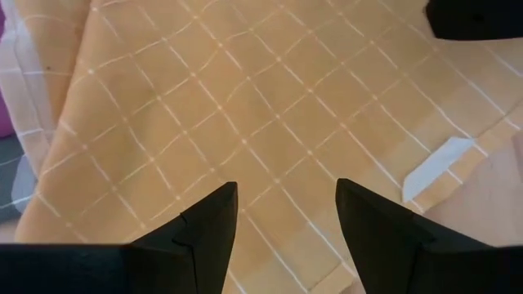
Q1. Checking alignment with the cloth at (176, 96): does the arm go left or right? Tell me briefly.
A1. The cloth at (176, 96) lies to the gripper's left.

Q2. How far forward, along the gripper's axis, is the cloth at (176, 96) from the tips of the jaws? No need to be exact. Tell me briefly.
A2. Looking down the gripper's axis, the fingertips are behind the cloth at (176, 96) by 11 cm.

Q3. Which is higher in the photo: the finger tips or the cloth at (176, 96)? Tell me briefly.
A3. In the photo, the cloth at (176, 96) appears higher than the finger tips.

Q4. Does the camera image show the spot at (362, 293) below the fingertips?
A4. Yes.

